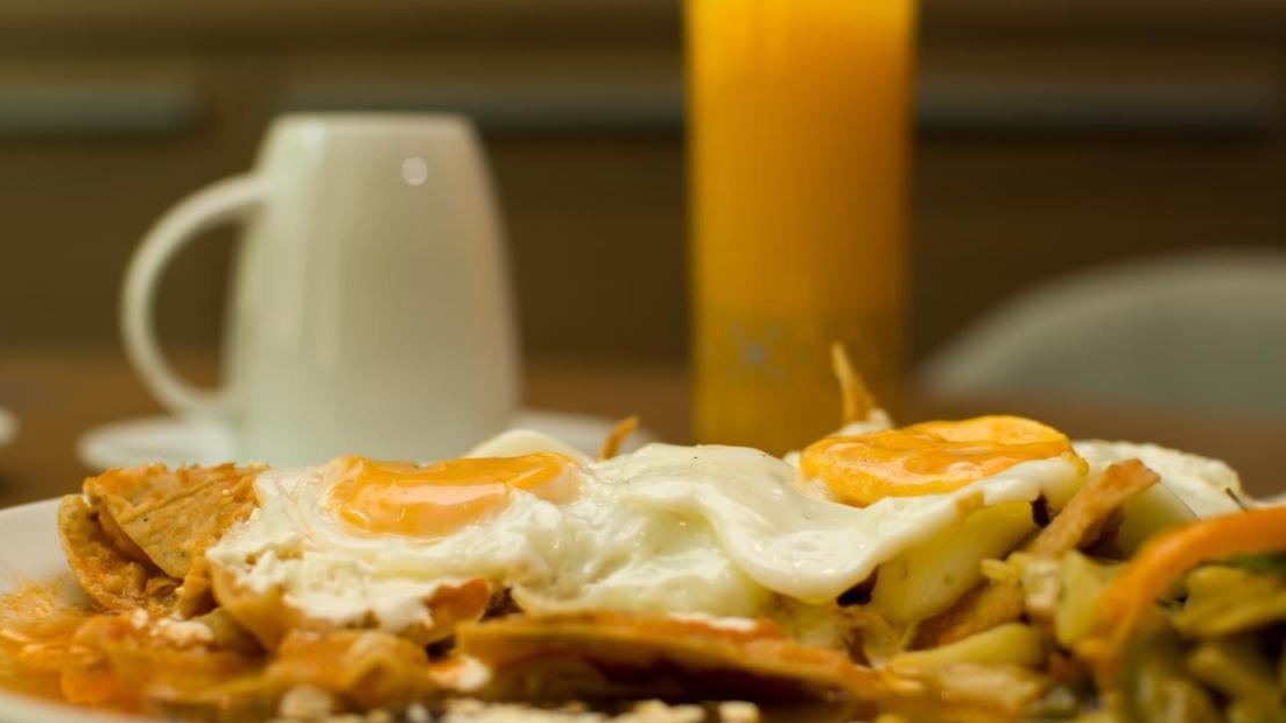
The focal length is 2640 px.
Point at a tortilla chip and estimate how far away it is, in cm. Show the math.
Location: (653, 661)
Opposite edges: (459, 648), (877, 675)
Size in pixels = √((877 - 459)² + (675 - 648)²) = 419 px
True size ≈ 7.1 cm
Distance = focal length × true size / size in pixels = 2640 × 7.1 / 419 = 44.7 cm
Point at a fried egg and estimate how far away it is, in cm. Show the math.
Location: (633, 519)
Opposite edges: (209, 555), (1081, 477)
Size in pixels = √((1081 - 209)² + (555 - 477)²) = 875 px
True size ≈ 15.8 cm
Distance = focal length × true size / size in pixels = 2640 × 15.8 / 875 = 47.7 cm
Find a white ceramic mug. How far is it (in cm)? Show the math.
Location: (348, 294)
Opposite edges: (177, 409), (491, 195)
Size in pixels = √((491 - 177)² + (409 - 195)²) = 380 px
True size ≈ 9.6 cm
Distance = focal length × true size / size in pixels = 2640 × 9.6 / 380 = 66.7 cm
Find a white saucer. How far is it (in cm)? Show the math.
Location: (219, 440)
Opposite edges: (76, 449), (645, 430)
Size in pixels = √((645 - 76)² + (449 - 430)²) = 569 px
True size ≈ 14.6 cm
Distance = focal length × true size / size in pixels = 2640 × 14.6 / 569 = 67.7 cm
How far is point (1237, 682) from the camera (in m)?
0.425
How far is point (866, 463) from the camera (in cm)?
48.3
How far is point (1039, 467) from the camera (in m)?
0.476
